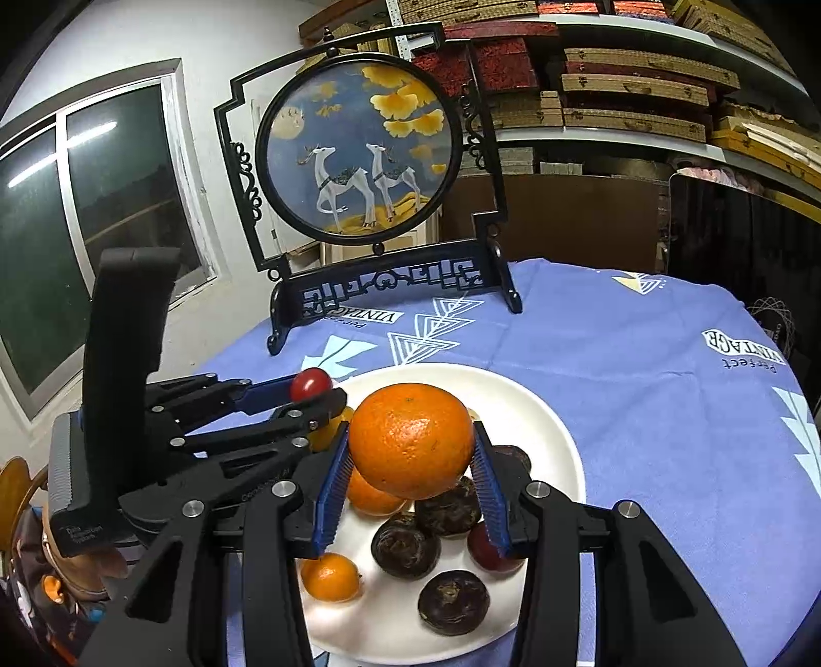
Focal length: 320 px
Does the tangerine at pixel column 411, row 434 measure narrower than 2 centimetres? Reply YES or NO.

NO

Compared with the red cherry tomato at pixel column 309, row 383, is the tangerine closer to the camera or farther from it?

closer

